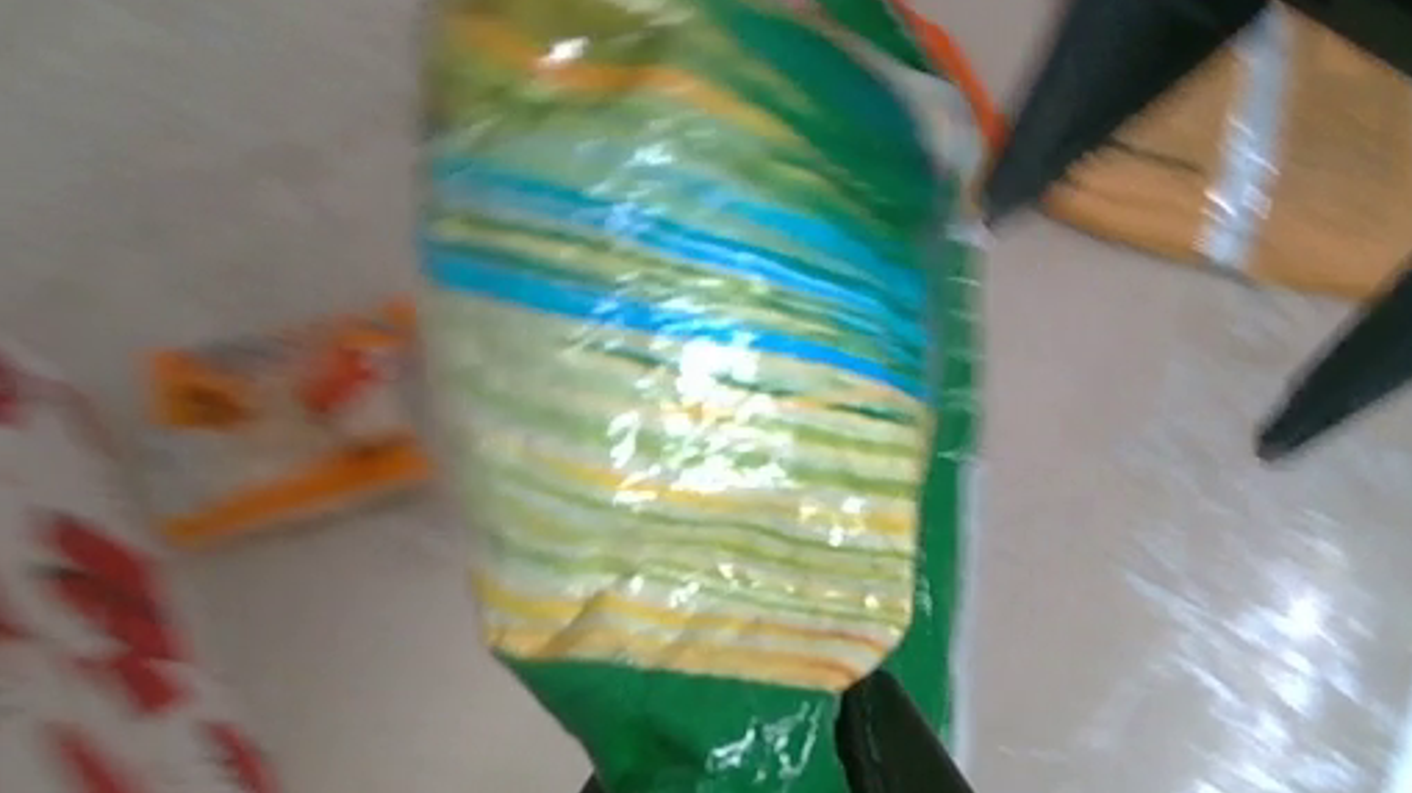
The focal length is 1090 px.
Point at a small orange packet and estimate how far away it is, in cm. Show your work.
Pixel: (270, 428)
Edge pixels: (143, 456), (409, 396)
Apparent size = √((409 − 143)² + (456 − 396)²) = 273 px
Actual size ≈ 10.2 cm
Distance = focal length × actual size / apparent size = 1090 × 10.2 / 273 = 40.7 cm
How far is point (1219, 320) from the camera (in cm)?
43.1
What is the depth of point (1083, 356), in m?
0.423
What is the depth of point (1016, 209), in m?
0.176
